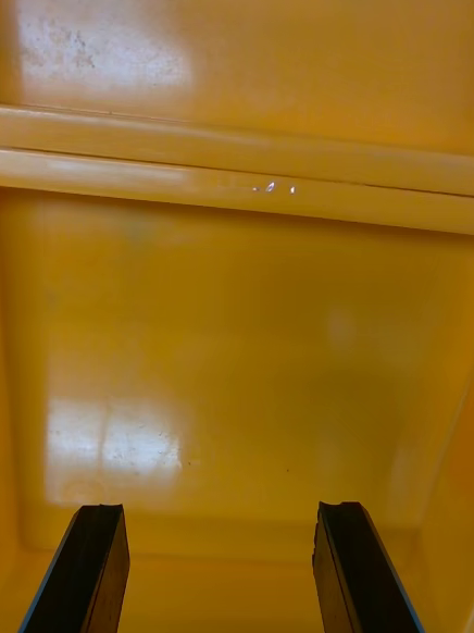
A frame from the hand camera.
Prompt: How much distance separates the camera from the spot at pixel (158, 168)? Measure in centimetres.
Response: 17.2 cm

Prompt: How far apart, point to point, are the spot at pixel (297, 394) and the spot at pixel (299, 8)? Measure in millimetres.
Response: 217 mm

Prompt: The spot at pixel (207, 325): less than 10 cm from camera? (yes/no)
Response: no

